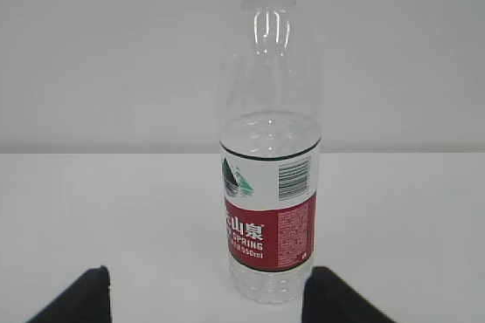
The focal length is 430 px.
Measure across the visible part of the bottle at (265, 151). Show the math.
Real span ≈ 5.9 cm
Endpoints: (220, 152), (319, 150)
Apparent span = √((319 - 220)² + (152 - 150)²) = 99 px
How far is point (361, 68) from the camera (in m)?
0.453
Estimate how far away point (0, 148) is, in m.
0.578
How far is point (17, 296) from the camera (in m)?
0.343
